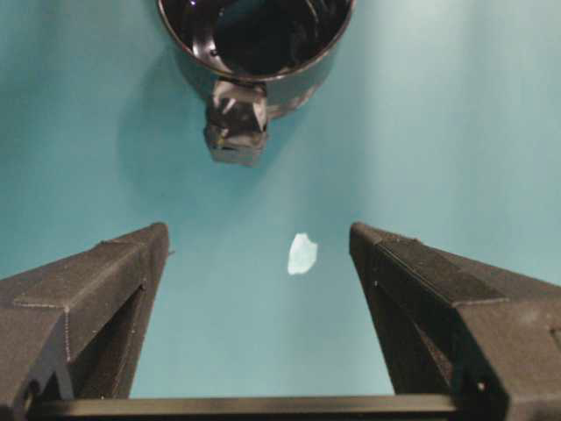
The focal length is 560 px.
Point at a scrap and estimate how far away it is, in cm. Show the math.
Location: (302, 254)
Opposite edges: (300, 274), (304, 233)
Span in the image = sqrt((304 - 300)**2 + (274 - 233)**2) = 41 px
True span ~ 1.9 cm
Depth = focal length * true span / span in the image = 560 * 1.9 / 41 = 26.0 cm
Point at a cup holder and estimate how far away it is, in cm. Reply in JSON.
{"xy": [255, 35], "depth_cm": 25.5}
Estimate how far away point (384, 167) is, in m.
0.259
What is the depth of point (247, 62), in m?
0.256
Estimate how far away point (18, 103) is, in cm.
25.8
